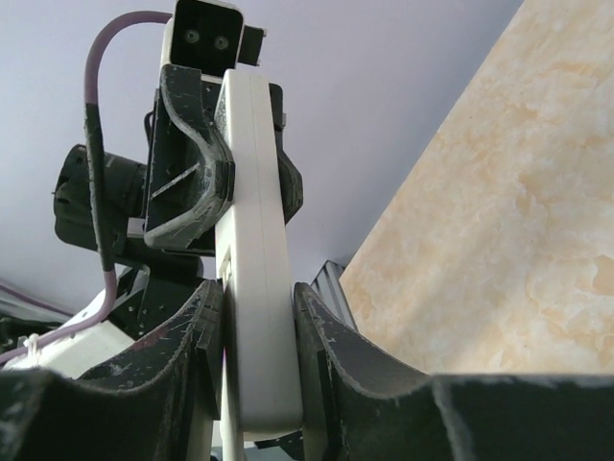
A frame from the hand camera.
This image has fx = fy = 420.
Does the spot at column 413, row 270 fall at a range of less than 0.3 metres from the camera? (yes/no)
no
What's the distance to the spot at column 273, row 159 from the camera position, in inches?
6.2 inches
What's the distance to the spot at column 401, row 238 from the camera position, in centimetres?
56.2 centimetres
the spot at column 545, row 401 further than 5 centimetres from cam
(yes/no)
no
